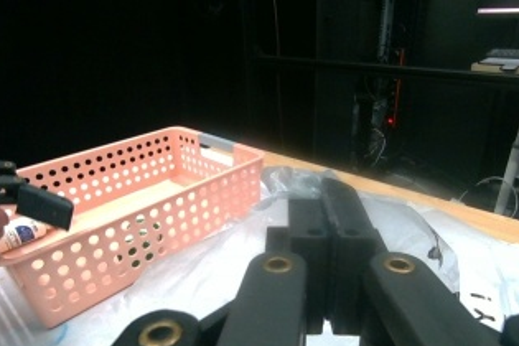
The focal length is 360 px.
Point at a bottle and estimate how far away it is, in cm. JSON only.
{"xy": [23, 229], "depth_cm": 42.0}
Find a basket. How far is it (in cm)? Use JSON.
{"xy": [157, 187], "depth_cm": 55.8}
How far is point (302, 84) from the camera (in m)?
1.737
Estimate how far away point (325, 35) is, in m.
1.623
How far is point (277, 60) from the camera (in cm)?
143.9
